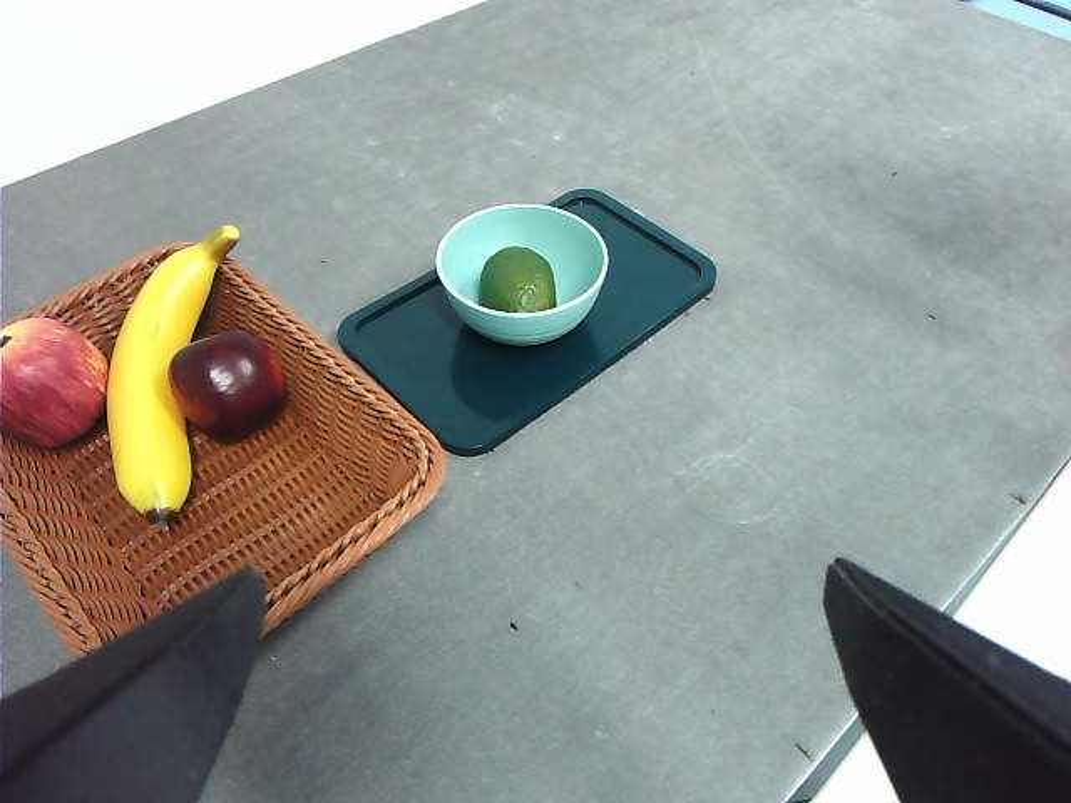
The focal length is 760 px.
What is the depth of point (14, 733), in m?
0.076
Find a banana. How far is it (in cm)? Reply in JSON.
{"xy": [151, 387], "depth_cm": 45.4}
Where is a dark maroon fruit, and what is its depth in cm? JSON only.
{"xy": [226, 383], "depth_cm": 44.0}
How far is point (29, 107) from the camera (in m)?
0.643
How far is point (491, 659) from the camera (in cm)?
40.6
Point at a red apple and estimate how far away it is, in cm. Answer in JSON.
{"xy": [47, 380], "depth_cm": 43.4}
